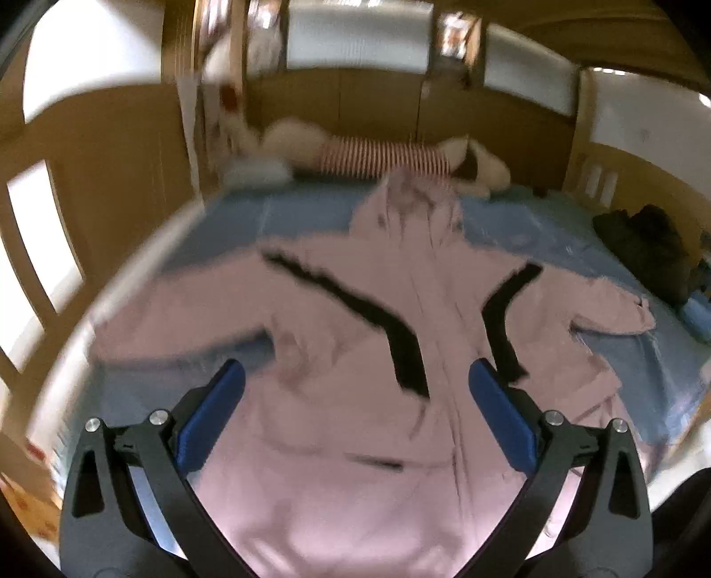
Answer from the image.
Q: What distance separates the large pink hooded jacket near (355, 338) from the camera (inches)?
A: Approximately 14 inches.
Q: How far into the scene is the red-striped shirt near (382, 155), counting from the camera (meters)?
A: I'd estimate 0.97 meters.
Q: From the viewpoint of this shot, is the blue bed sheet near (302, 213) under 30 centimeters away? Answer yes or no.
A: No
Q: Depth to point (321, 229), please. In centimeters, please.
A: About 68 centimeters.
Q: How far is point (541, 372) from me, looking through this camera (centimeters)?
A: That's 29 centimeters.
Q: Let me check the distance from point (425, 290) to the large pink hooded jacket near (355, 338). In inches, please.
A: Roughly 7 inches.
